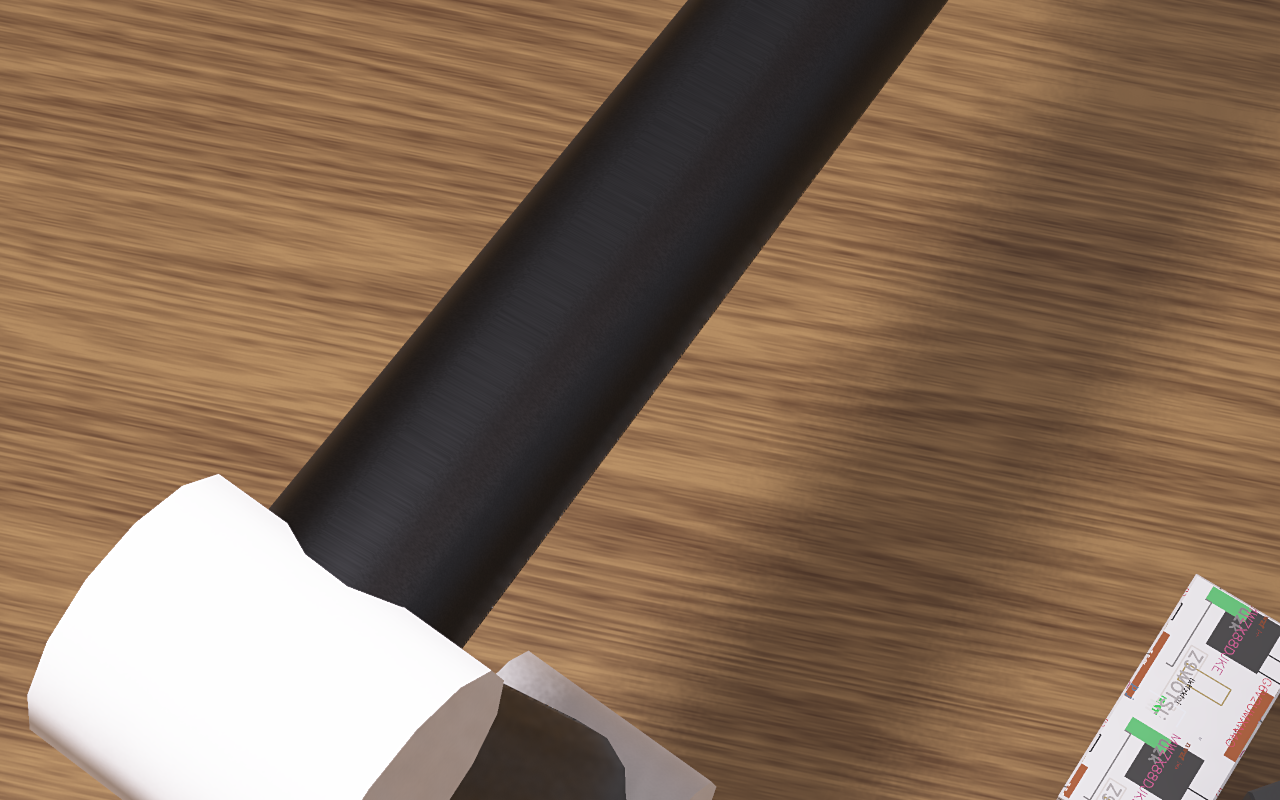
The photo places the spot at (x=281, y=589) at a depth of 582 mm.
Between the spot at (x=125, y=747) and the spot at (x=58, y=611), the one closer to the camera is the spot at (x=125, y=747).
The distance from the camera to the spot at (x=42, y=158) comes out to 1207 mm.
